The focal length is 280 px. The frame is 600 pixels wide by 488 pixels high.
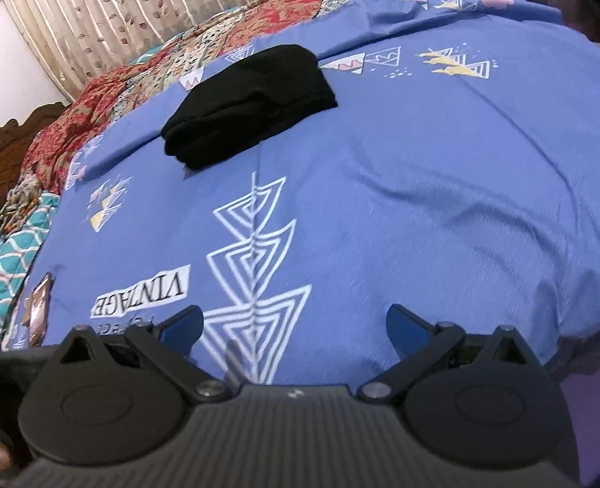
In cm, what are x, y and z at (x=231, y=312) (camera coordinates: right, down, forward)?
(-4.4, 5.0, 18.9)

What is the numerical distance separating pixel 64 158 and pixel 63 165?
30mm

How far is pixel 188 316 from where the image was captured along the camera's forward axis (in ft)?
0.378

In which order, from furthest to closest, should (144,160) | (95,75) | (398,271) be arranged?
1. (95,75)
2. (144,160)
3. (398,271)

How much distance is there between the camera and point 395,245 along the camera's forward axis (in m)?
0.164

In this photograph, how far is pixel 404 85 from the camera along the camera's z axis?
273 mm

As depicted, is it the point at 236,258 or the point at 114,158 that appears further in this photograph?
the point at 114,158

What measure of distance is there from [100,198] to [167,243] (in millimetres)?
355

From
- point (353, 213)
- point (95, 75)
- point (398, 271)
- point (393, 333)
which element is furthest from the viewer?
point (95, 75)

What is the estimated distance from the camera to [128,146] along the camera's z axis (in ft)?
1.881

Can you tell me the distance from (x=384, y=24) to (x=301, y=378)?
22.64 inches

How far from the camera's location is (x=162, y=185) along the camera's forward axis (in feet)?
1.242

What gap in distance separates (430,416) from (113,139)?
83.8 centimetres

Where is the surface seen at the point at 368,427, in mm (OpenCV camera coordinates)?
(14, 36, 44)

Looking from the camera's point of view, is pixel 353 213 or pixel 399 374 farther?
pixel 353 213

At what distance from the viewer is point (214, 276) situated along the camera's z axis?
218 millimetres

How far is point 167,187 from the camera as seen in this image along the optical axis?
0.368m

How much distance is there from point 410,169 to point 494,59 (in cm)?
26.8

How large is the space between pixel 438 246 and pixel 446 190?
41mm

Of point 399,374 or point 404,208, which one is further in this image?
point 404,208

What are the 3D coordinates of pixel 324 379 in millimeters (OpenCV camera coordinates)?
(17, 75, 139)

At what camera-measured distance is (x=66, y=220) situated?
53.3 cm

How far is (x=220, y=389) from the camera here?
56 mm
